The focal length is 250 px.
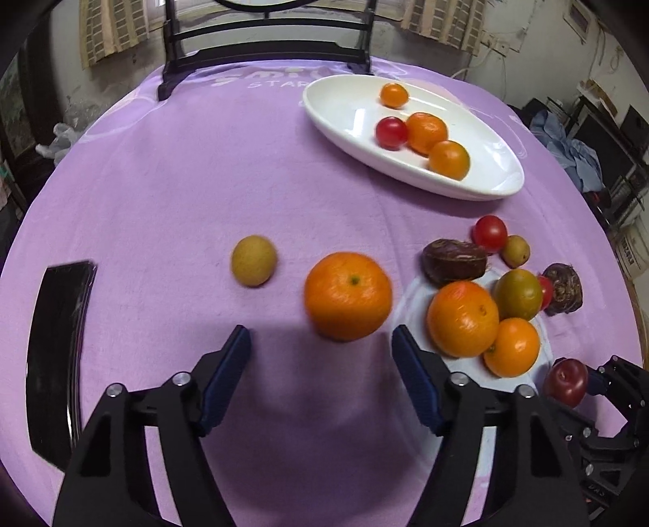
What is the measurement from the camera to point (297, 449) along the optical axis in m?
0.096

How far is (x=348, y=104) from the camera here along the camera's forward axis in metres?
0.253

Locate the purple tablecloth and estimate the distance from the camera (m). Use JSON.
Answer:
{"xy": [170, 194], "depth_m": 0.165}

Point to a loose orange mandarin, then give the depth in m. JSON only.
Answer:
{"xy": [348, 294], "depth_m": 0.108}

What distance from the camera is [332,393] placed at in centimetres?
11.3

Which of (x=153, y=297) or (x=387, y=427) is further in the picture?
(x=153, y=297)

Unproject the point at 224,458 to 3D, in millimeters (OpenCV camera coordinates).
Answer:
(-47, 94, 89)

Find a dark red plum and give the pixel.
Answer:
(566, 381)

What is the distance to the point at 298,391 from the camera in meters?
0.112

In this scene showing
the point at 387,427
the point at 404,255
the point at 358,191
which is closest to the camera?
the point at 387,427

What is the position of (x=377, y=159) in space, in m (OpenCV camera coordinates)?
(0.040, -0.075, 0.159)

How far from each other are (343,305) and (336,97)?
10.23 inches

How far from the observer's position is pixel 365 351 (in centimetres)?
12.5

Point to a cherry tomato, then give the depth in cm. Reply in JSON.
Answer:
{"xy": [391, 132], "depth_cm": 19.2}

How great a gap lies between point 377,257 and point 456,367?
8.5cm

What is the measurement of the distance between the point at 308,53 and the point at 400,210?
1.192 ft

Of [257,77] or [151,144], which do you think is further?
[257,77]

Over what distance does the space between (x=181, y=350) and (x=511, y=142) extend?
1.660ft

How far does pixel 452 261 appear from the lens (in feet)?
0.414

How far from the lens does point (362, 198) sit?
17.9cm

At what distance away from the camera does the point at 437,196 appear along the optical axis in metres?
0.192
